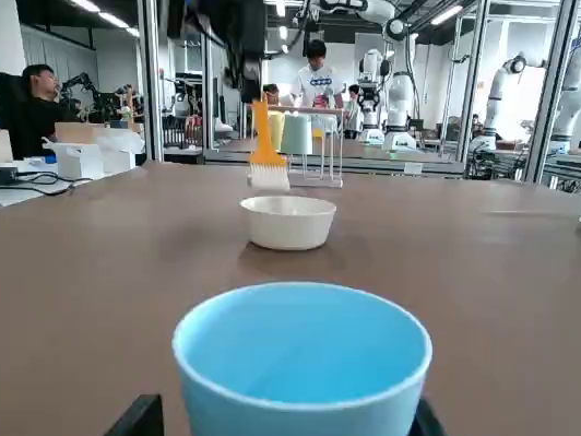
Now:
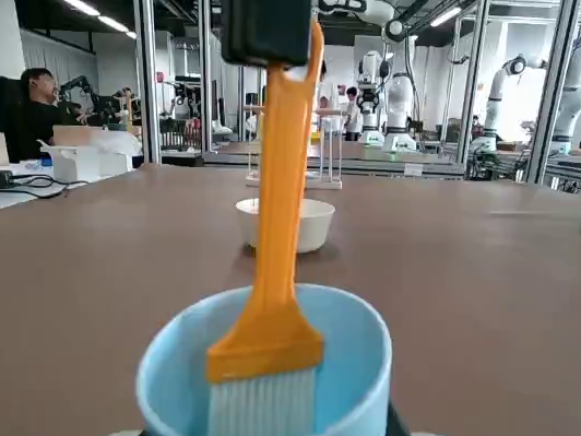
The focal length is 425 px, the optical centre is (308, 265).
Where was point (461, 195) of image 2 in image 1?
[461, 194]
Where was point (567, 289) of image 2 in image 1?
[560, 285]
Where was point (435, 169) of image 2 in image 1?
[434, 168]
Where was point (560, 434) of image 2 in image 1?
[547, 419]
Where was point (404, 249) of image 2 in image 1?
[403, 247]
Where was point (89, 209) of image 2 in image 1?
[95, 206]
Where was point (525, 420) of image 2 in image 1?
[515, 406]
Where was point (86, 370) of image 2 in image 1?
[103, 359]
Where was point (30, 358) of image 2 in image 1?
[48, 348]
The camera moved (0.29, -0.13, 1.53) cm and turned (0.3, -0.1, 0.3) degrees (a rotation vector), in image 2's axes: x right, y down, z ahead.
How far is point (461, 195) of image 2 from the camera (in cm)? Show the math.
In image 1: (461, 194)
Lens distortion: small
Corrected for the turn = (461, 194) rotated by (-0.3, 0.1, -0.3) degrees = (461, 195)
Parallax in x = 461 - 461 = 0 px, too small to triangulate
Depth by eye ≈ 100.8 cm
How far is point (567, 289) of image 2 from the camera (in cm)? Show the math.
In image 1: (560, 285)
Lens distortion: small
Corrected for the turn = (560, 285) rotated by (-0.3, 0.1, -0.3) degrees = (561, 286)
Parallax in x = 561 - 567 = -6 px, too small to triangulate
Depth by eye ≈ 41.8 cm
